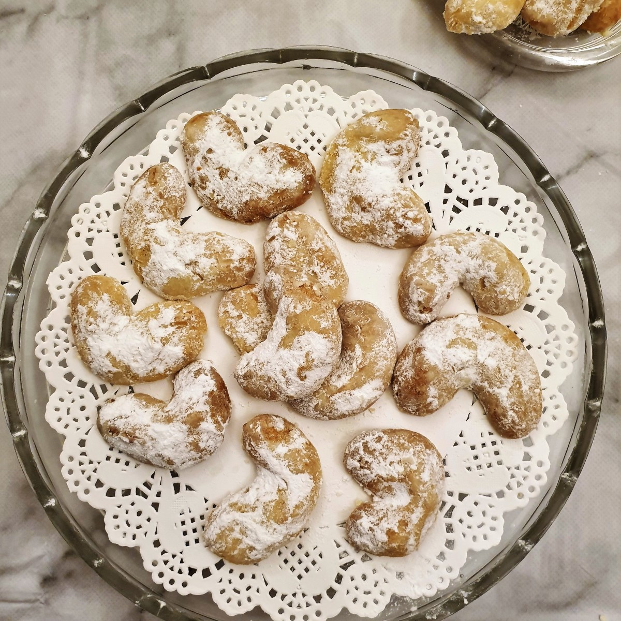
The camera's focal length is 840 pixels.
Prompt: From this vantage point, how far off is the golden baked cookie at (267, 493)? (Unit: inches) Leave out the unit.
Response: 15.2

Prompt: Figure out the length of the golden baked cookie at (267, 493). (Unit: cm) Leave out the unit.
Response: 6.8

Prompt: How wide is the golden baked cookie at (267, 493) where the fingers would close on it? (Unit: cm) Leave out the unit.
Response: 3.1

